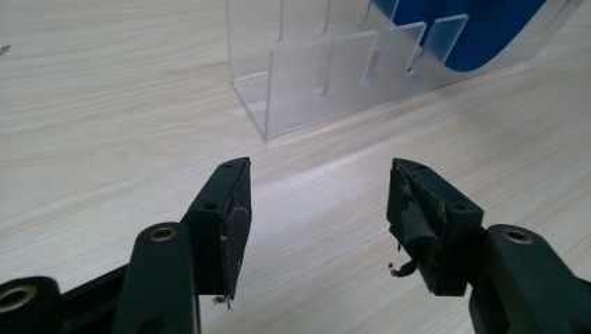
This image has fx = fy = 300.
### Pixel (404, 109) and pixel (508, 238): which is further from the camera?
Pixel (404, 109) is the more distant one.

### Pixel (481, 99) is less than 5.8 inches from camera, true?
nope

### Checking: how far is pixel (424, 131) from my camera right now? A rough figure will do.
9 inches or so.

### What's farther from the viewpoint: pixel (102, 74) or pixel (247, 270)?
That would be pixel (102, 74).

### How much distance separates the camera from pixel (300, 198)? A rough figure will do.
Somewhere near 7 inches.

### Estimate how far pixel (424, 131) lies from pixel (481, 99) in the physical scene. A rough figure will do.
They're about 3 inches apart.

